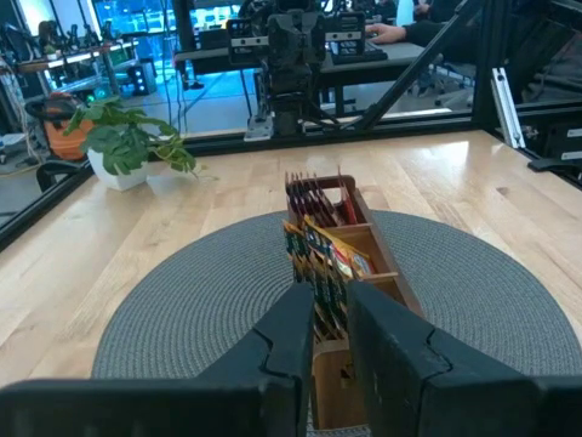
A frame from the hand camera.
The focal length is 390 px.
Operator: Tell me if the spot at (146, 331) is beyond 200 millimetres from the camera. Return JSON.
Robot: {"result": true}
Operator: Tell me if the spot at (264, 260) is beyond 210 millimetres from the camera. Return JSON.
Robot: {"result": true}
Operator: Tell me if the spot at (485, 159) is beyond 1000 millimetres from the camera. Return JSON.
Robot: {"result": false}
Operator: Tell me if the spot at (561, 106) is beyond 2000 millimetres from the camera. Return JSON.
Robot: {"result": false}
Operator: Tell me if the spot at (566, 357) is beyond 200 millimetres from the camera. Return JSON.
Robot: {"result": true}
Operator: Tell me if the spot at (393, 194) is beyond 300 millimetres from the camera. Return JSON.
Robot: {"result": true}
